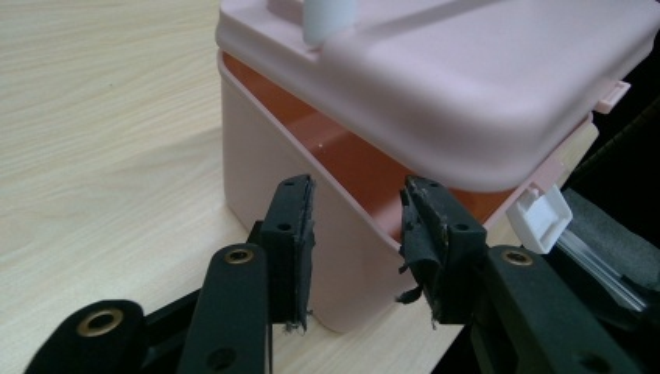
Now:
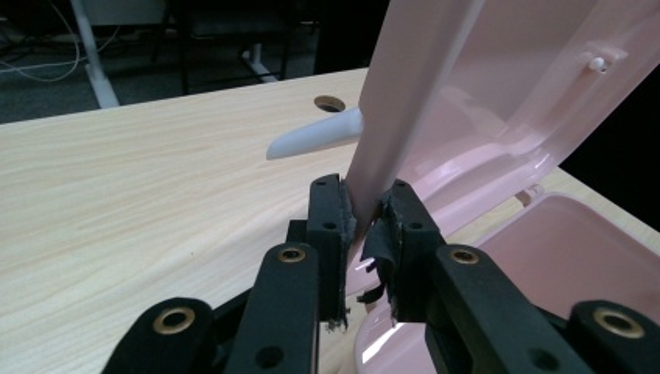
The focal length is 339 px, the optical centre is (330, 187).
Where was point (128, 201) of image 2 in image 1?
[37, 43]
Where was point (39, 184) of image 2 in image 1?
out of view
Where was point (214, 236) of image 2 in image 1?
[132, 73]
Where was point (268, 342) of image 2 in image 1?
on the gripper
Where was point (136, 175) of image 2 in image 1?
[43, 22]
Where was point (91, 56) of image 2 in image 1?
out of view
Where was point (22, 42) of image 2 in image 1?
out of view
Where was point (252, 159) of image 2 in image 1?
[170, 17]
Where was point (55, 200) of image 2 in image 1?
out of view
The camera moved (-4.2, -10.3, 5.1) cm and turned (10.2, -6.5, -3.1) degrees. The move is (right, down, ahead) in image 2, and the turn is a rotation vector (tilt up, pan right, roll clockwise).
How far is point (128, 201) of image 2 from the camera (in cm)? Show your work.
In image 1: (37, 43)
Lens distortion: small
Without the rotation = (37, 43) rotated by (-10.2, 6.5, 3.1) degrees = (118, 106)
Disparity in y = 106 − 201 = -95 px
Pixels from centre = 106 − 187 = -81 px
Depth = (focal length × move down − pixels from centre × move ahead) ÷ disparity = (339 × (-10.3) − (-81) × 5.1) ÷ (-95) = (-3491.7 − (-413.1)) ÷ (-95) = -3078.6 ÷ (-95) = 32.4 cm
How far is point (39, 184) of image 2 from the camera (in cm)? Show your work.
In image 1: out of view, so can't triangulate
Depth by eye ≈ 31.2 cm
